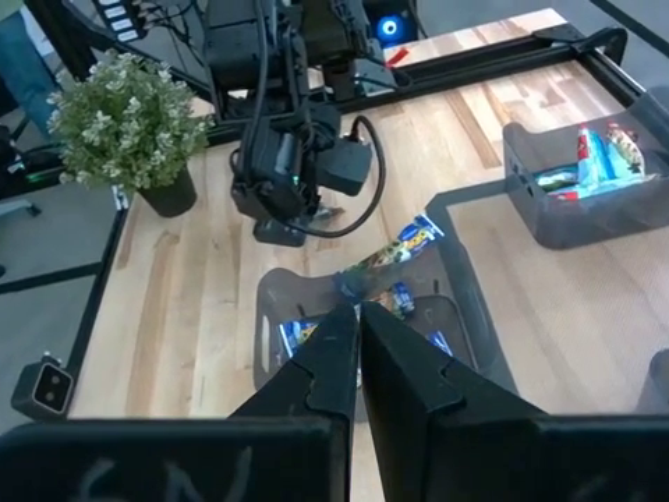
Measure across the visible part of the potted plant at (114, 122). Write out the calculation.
Actual size ≈ 17.4 cm
Endpoints: (52, 100), (198, 152)
Apparent size = √((198 - 52)² + (152 - 100)²) = 155 px
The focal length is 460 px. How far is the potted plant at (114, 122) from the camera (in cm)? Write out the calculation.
Distance from the camera = focal length · actual size / apparent size = 460 · 17.4 / 155 = 51.6 cm
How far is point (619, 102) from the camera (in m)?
0.611
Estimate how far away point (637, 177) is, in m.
0.467
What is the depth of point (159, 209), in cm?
65.3
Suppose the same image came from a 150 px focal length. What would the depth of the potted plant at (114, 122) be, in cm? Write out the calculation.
Distance from the camera = focal length · actual size / apparent size = 150 · 17.4 / 155 = 16.8 cm
